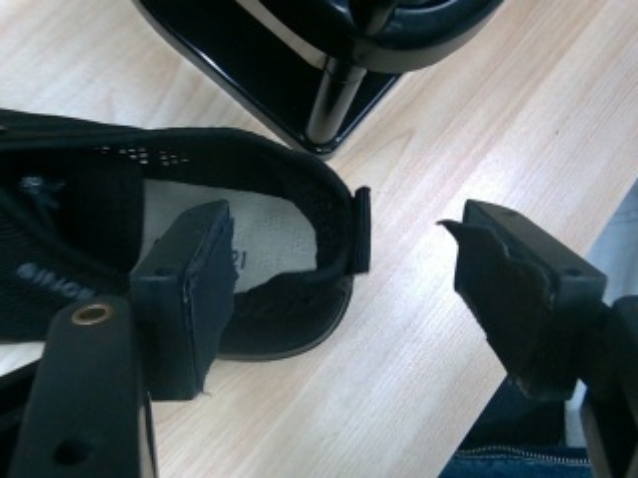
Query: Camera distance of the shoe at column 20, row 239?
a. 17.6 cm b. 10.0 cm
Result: a.
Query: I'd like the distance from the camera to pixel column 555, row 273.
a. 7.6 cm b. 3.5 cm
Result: a.
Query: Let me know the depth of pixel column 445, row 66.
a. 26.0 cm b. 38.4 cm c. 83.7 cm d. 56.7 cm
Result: a.
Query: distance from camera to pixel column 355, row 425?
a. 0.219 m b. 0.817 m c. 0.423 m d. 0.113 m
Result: a.
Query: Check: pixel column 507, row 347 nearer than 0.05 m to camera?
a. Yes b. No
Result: b.
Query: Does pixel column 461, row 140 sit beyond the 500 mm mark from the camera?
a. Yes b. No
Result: b.
